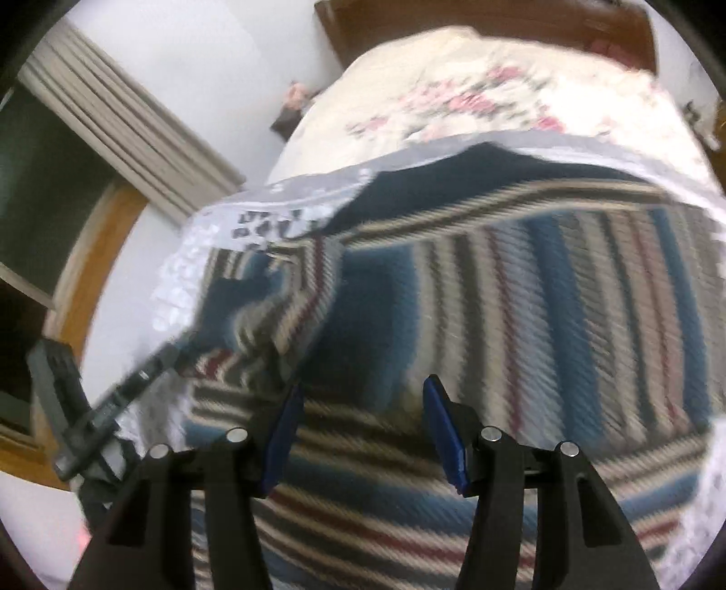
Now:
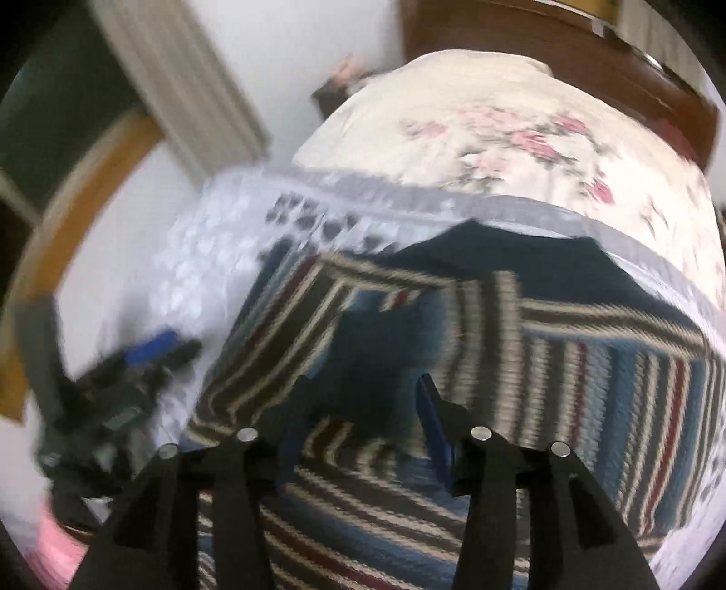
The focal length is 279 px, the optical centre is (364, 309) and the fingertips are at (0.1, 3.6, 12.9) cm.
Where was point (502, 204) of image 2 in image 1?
[409, 151]
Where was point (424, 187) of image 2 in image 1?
[350, 166]
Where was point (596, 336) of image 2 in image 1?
[508, 217]
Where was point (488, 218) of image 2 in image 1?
[397, 167]
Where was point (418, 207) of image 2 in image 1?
[344, 183]
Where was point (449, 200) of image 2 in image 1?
[365, 167]
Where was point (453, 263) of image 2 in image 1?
[366, 212]
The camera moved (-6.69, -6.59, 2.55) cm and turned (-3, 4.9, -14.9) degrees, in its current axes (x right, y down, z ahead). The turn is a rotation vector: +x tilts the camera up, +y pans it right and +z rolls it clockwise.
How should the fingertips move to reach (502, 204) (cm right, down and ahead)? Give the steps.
Same point in image 1: (409, 151)
Lens distortion: too large to triangulate
Depth ≈ 24.0 cm
Right of the camera ≈ 13.9 cm
Down from the camera ≈ -10.5 cm
From the fingertips = (right, down, depth) - fingertips = (13.9, -10.5, 24.0) - (0.1, 3.6, 12.9) = (13.8, -14.1, 11.1) cm
Between the fingers? no
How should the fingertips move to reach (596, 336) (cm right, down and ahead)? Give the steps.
Same point in image 1: (508, 217)
Lens distortion: too large to triangulate
Depth ≈ 14.8 cm
Right of the camera ≈ 16.8 cm
Down from the camera ≈ 2.0 cm
From the fingertips = (right, down, depth) - fingertips = (16.8, 2.0, 14.8) - (0.1, 3.6, 12.9) = (16.7, -1.6, 1.9) cm
Between the fingers? no
